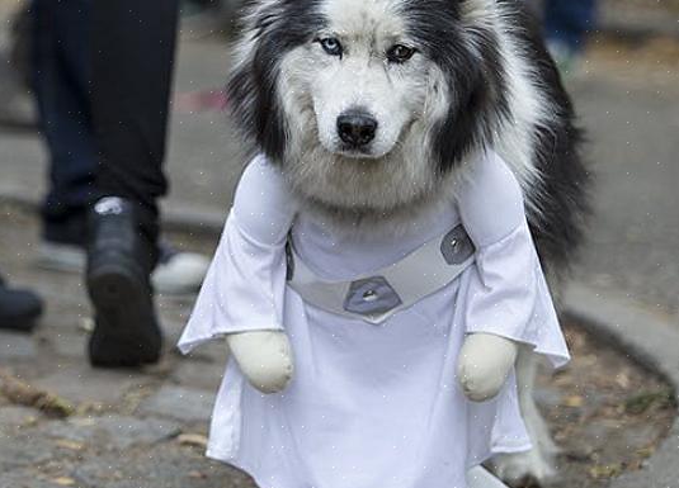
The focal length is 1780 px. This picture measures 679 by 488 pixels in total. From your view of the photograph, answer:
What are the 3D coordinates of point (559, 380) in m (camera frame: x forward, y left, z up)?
(4.40, -0.54, -0.34)

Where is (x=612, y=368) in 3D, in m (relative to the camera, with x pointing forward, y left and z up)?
(4.48, -0.68, -0.31)

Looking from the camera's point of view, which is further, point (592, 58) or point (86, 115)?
point (592, 58)

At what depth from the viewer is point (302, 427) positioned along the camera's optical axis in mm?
3213

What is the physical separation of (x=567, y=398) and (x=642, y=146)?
3004mm

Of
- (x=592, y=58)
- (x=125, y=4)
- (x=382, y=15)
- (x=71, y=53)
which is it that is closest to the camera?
(x=382, y=15)

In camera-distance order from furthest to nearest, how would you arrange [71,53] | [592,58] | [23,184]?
[592,58], [23,184], [71,53]

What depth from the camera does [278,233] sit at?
3178 millimetres

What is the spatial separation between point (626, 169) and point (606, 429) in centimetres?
274

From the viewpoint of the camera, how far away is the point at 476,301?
314 centimetres

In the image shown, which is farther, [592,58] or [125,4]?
[592,58]

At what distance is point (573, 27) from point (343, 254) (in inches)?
184

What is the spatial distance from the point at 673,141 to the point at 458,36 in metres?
4.31

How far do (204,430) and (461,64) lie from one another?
4.16 ft

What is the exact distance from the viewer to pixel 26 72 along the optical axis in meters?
6.73

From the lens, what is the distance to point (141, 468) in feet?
12.1

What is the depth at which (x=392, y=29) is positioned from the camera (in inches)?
117

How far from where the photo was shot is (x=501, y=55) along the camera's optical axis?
3160 mm

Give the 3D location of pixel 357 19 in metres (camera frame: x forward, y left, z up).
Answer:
(2.97, -0.03, 0.38)

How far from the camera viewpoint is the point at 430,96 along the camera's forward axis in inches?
118

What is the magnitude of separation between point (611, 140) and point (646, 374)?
2.92 metres

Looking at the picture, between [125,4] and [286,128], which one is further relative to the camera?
[125,4]

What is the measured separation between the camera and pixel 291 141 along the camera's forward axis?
3051 millimetres
